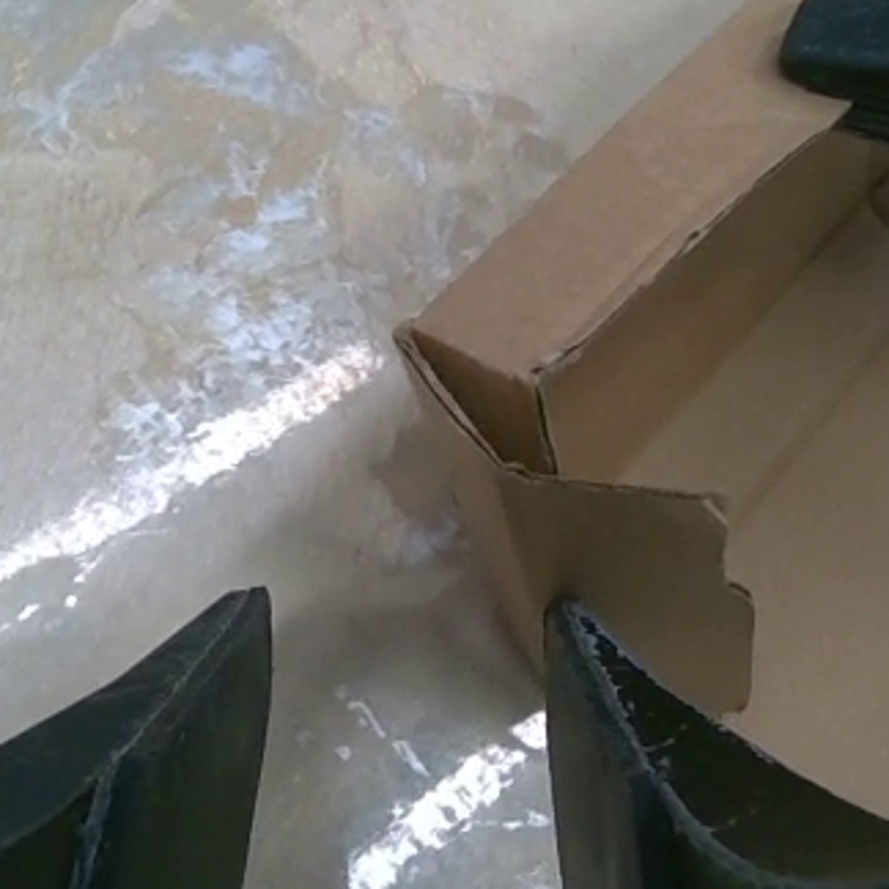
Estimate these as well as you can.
The side-to-side move that centers the gripper on the box at (x=882, y=511) is 100 millimetres right.
Counting only the direction the gripper points, the box at (x=882, y=511) is ahead of the jaw tips by 64 millimetres.
